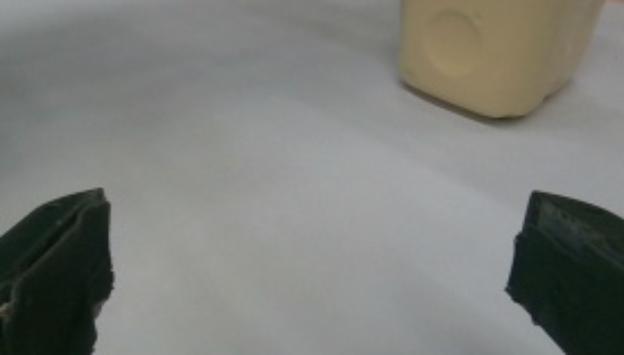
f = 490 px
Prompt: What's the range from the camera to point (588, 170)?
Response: Point (588, 170) sits about 0.243 m away.

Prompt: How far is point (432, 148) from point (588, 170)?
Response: Roughly 0.070 m in a straight line.

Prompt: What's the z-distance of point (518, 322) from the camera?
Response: 0.186 m, roughly.

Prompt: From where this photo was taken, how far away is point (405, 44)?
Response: Approximately 0.277 m.

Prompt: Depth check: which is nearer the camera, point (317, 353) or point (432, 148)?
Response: Point (317, 353) is closer.

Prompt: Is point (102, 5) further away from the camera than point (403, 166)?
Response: Yep.

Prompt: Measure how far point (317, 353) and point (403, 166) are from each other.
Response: The distance is about 0.109 m.

